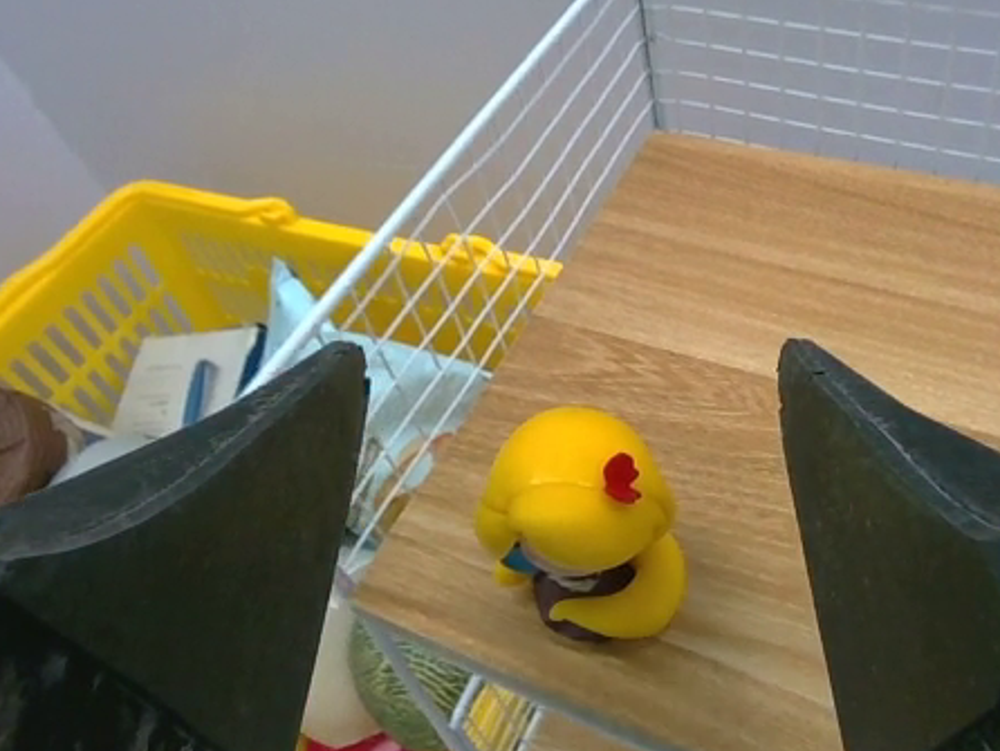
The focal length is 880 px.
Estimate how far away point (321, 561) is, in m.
0.126
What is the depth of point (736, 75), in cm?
29.8
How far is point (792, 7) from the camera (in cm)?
27.2
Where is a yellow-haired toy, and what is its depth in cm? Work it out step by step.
Pixel: (577, 505)
Opposite edges: (483, 542), (673, 510)
Size in pixels = √((673 − 483)² + (542 − 510)²) = 193 px
Actual size ≈ 3.7 cm
Depth = focal length × actual size ÷ size in pixels = 880 × 3.7 ÷ 193 = 16.9 cm
